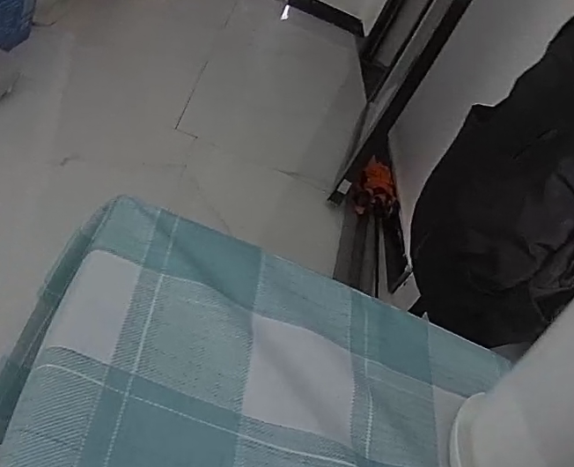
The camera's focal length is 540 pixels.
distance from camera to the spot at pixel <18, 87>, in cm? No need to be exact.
Roughly 109 cm

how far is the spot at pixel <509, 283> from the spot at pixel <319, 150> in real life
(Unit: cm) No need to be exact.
Roughly 91 cm

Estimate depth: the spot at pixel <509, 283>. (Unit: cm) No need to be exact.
Roughly 58 cm

